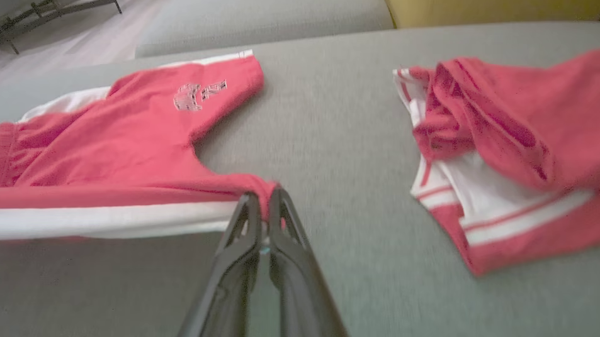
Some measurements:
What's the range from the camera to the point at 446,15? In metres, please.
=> The point at 446,15 sits about 0.55 m away.
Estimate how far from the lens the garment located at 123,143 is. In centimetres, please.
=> Looks like 27 cm.
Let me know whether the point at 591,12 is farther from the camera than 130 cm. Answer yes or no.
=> no
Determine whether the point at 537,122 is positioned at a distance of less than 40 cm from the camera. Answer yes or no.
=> yes
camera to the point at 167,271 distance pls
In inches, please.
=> Its depth is about 8 in.
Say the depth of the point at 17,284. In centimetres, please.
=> 21 cm.
